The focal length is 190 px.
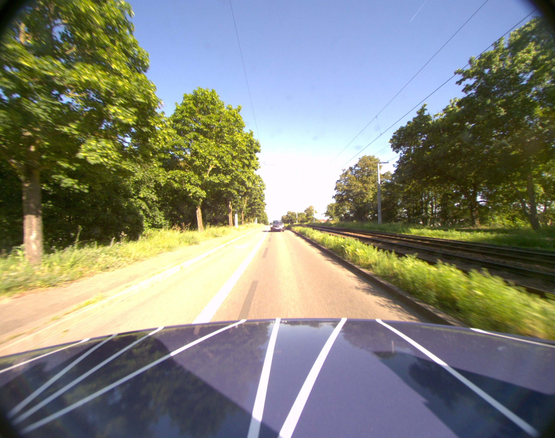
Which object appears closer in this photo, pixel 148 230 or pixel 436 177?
pixel 148 230

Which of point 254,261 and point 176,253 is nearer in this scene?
point 254,261

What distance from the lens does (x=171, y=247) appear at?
10164 millimetres

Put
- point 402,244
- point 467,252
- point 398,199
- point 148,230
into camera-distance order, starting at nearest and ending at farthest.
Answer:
point 467,252
point 402,244
point 148,230
point 398,199

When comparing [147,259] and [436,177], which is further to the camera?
[436,177]

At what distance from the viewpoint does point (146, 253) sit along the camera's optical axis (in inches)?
331

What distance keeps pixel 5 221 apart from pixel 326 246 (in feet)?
41.9

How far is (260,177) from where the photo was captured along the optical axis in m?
31.0

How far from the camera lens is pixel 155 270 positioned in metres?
6.55

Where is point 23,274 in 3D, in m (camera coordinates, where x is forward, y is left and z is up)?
(5.01, 6.56, -1.36)

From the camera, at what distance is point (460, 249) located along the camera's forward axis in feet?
30.8

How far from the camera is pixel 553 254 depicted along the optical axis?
6.94 m

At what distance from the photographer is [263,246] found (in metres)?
12.1

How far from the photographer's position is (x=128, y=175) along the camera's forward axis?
7.79 m

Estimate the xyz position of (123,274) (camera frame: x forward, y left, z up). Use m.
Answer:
(6.13, 4.88, -1.68)

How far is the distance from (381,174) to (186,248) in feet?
124

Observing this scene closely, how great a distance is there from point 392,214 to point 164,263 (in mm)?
43795

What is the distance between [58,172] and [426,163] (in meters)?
28.2

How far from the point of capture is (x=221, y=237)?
1710 cm

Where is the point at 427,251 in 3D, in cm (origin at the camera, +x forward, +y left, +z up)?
(859, -656, -132)

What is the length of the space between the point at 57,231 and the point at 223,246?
314 inches

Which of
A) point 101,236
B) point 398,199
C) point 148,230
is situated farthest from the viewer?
point 398,199

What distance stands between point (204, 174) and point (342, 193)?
31.9 metres
